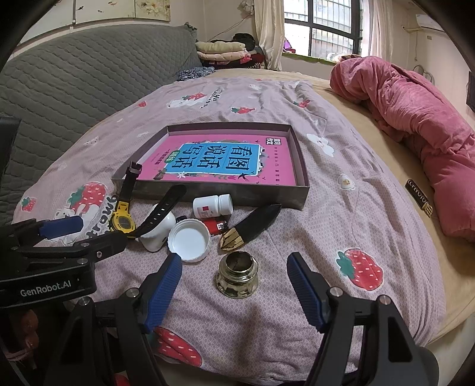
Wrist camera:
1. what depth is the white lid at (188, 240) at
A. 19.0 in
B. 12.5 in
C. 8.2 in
C
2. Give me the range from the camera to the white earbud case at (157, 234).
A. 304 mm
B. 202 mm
B
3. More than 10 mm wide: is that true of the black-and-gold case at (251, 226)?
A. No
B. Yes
B
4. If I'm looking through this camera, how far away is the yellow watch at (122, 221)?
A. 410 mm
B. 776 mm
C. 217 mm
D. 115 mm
C
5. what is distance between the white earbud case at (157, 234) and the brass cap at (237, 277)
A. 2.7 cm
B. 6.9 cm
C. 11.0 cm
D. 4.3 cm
C
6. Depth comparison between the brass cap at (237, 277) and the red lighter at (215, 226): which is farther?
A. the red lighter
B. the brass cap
A
